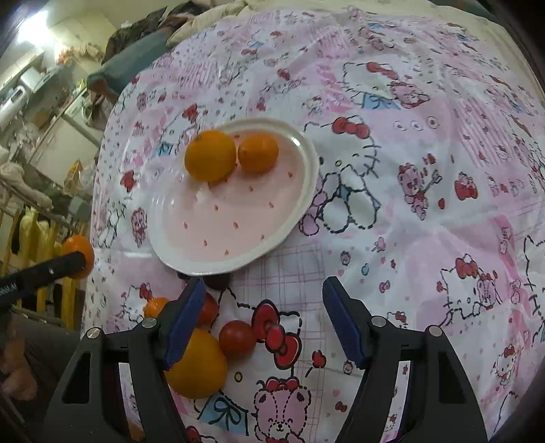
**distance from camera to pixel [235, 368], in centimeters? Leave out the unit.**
14.4

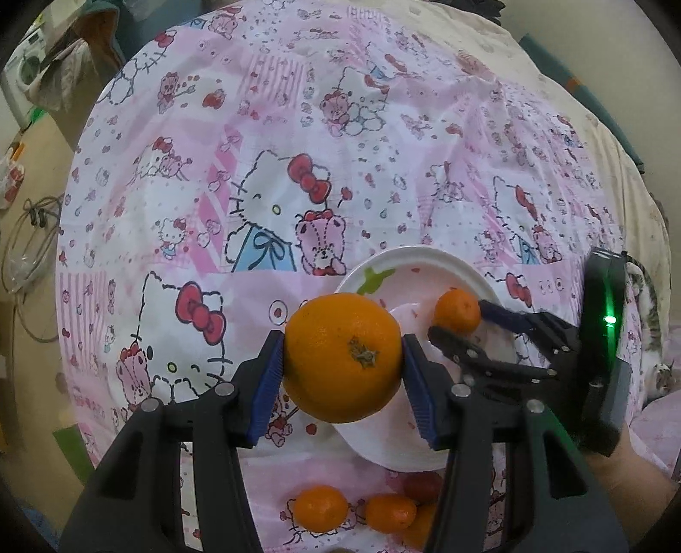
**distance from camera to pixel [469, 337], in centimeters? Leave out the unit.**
24.0

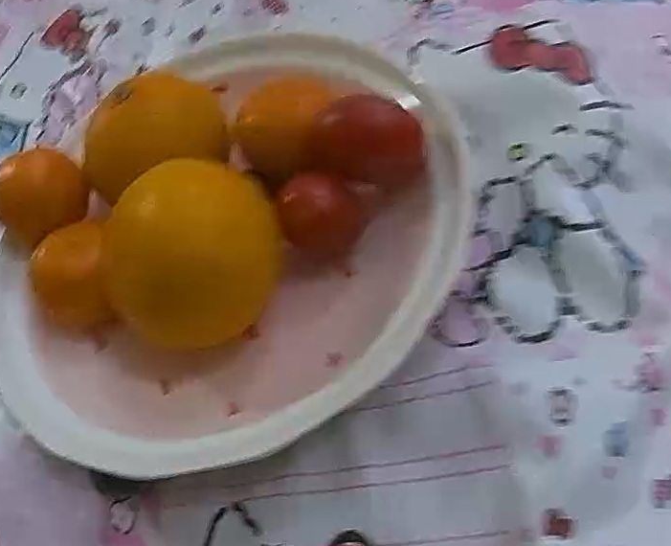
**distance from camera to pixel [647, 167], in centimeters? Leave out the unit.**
18.1

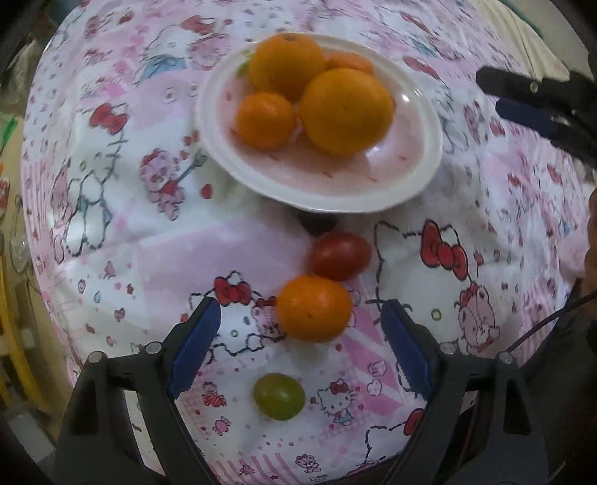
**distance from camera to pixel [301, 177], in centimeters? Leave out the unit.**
15.3

